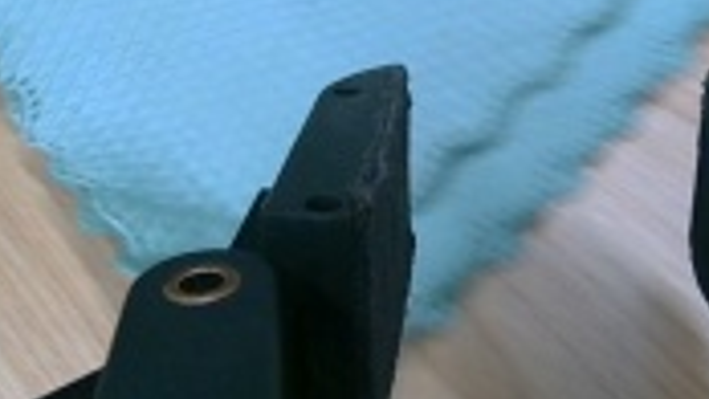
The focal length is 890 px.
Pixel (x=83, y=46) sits 0.156 meters from the camera.
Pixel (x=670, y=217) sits 0.121 meters from the camera.
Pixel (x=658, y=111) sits 0.128 meters from the camera.
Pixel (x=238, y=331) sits 0.066 meters from the camera.
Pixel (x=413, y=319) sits 0.121 meters from the camera.
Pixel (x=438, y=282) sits 0.122 meters from the camera.
